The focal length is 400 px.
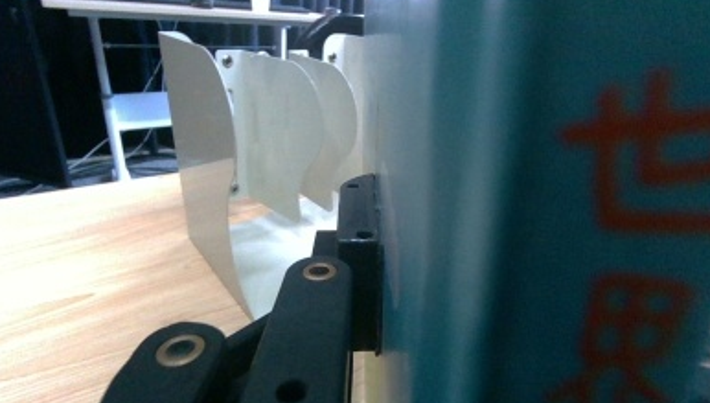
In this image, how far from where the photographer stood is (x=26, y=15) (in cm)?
119.7

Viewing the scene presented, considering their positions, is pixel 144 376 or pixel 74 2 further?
pixel 74 2

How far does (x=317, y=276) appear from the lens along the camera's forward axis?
8.1 centimetres

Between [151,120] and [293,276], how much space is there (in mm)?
1925

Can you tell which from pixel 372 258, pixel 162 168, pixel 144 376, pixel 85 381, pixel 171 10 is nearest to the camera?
pixel 144 376

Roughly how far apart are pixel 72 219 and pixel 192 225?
12.6 cm

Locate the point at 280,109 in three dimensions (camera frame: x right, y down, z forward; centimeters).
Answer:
(-6.1, -7.6, 32.9)

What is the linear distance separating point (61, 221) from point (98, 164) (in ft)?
5.794

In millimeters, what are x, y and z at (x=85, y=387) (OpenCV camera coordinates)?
(-149, 102, 221)

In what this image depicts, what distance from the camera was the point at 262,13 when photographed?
4.774 ft

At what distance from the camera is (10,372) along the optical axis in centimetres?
22.5

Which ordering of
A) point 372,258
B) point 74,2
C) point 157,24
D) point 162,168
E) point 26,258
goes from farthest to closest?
point 162,168 > point 157,24 > point 74,2 > point 26,258 > point 372,258

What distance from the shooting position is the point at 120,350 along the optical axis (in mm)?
244

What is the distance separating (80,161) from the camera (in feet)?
5.810

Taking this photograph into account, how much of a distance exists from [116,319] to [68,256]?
0.313ft

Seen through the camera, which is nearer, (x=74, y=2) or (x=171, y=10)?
(x=74, y=2)

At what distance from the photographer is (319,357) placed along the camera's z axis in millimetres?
61

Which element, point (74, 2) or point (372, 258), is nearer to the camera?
point (372, 258)

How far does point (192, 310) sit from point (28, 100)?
148.8 cm

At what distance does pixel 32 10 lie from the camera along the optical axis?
47.82 inches

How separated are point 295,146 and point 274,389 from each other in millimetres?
286

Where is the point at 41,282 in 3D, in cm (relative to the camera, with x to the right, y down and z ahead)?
(-22.9, 5.9, 29.1)

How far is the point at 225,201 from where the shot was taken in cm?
24.9
